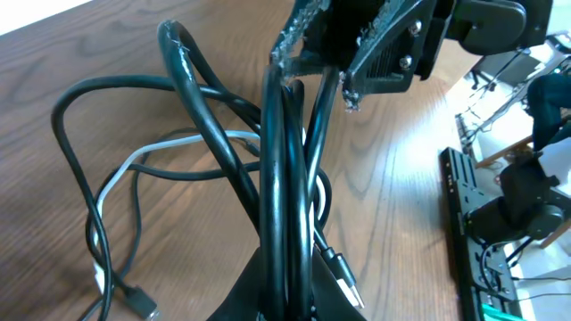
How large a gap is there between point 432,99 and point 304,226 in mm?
814

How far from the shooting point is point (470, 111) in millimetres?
2831

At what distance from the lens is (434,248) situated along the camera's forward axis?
44.0 cm

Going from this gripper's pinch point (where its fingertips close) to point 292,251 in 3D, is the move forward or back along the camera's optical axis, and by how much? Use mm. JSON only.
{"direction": "back", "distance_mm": 27}

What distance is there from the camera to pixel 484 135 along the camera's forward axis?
2.58 m

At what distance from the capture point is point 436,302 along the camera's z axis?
38.2 centimetres

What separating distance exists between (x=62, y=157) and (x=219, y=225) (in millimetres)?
194

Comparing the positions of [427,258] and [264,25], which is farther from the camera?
[264,25]

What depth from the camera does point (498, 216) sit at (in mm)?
411

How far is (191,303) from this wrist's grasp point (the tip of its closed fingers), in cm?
23.5

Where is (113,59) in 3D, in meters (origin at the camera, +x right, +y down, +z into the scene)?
(-0.272, -0.159, 0.449)

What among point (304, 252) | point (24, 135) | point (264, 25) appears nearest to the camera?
point (304, 252)

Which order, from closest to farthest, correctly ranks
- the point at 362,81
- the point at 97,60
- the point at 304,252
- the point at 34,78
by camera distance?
1. the point at 304,252
2. the point at 362,81
3. the point at 34,78
4. the point at 97,60

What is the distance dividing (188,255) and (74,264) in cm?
10.2

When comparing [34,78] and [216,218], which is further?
[34,78]

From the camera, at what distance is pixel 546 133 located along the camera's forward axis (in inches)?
63.34

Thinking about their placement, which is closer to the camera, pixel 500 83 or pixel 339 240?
pixel 339 240

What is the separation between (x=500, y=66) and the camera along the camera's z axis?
327.0cm

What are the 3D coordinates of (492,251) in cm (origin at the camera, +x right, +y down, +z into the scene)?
(31.0, 13.8, 43.3)

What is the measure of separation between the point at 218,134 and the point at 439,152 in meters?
0.63

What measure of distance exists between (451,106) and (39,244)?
0.88 m

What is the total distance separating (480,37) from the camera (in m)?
0.23

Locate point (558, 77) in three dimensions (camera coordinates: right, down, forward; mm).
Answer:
(1551, -480, 1646)

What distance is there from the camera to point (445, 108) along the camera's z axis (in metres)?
0.76

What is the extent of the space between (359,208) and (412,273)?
11.3cm

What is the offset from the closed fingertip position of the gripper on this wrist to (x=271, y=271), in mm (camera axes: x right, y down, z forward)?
(-3, -9, -30)

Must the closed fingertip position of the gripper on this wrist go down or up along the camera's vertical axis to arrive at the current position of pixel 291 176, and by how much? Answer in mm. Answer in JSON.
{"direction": "up", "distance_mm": 30}
